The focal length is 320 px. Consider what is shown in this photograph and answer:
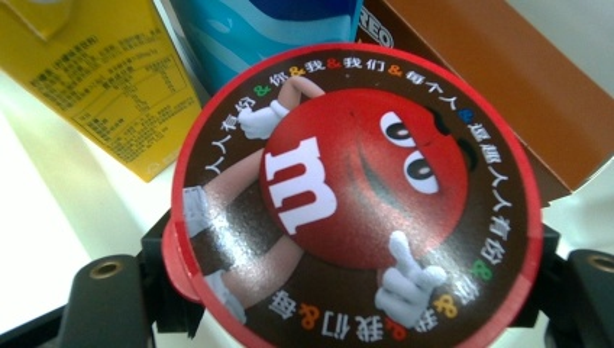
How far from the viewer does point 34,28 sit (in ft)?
0.239

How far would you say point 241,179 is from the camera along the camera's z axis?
68 millimetres

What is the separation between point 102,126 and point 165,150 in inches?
1.51

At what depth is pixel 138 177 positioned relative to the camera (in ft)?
0.507

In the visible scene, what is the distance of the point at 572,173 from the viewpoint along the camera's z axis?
0.365ft

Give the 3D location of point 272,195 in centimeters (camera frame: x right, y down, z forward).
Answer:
(-0.7, 0.4, 6.7)

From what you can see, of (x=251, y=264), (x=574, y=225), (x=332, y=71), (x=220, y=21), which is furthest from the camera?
(x=574, y=225)

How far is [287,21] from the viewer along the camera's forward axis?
88 mm

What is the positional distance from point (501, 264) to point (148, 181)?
14.9cm

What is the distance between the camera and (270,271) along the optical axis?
6.0 centimetres

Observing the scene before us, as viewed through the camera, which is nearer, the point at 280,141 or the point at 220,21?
the point at 280,141

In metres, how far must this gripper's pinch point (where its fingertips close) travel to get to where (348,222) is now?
0.048

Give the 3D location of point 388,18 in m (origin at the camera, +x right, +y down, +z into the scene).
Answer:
(0.034, -0.064, 0.128)

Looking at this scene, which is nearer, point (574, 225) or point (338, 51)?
point (338, 51)

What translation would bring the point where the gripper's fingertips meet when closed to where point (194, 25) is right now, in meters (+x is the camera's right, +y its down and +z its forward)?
(-0.050, -0.061, 0.002)

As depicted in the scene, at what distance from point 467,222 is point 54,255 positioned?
0.169 m

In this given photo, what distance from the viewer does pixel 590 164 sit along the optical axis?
0.372ft

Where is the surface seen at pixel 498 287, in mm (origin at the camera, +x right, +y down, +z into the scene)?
(36, 21, 59)

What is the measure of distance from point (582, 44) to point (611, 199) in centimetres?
8.7

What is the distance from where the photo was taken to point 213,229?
0.064 m

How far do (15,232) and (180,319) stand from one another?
0.125 meters

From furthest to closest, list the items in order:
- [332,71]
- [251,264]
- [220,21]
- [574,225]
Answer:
1. [574,225]
2. [220,21]
3. [332,71]
4. [251,264]

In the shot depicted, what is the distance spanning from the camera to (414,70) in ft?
0.269

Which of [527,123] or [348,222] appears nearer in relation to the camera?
[348,222]

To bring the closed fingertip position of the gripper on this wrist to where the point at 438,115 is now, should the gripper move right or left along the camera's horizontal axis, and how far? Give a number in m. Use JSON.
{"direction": "right", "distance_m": 0.023}

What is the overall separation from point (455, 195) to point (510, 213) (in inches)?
0.46

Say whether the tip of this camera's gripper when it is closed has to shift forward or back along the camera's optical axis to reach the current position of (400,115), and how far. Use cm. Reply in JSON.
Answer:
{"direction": "back", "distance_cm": 3.7}
